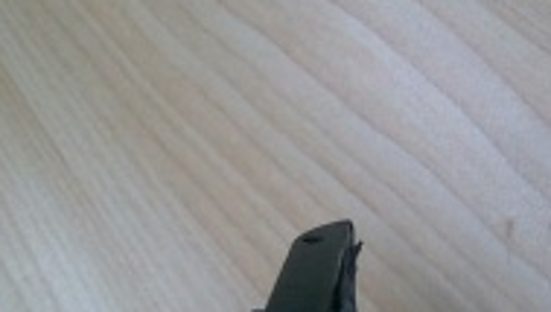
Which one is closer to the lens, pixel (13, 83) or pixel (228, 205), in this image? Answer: pixel (228, 205)
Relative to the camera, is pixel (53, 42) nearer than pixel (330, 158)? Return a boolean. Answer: false
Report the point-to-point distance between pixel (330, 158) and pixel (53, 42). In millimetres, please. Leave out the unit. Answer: 84
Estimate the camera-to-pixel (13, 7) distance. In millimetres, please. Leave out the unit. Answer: 195
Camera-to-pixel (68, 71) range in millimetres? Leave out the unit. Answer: 179
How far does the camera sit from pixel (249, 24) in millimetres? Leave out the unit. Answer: 172
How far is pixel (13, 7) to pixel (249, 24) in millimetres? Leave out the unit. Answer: 68
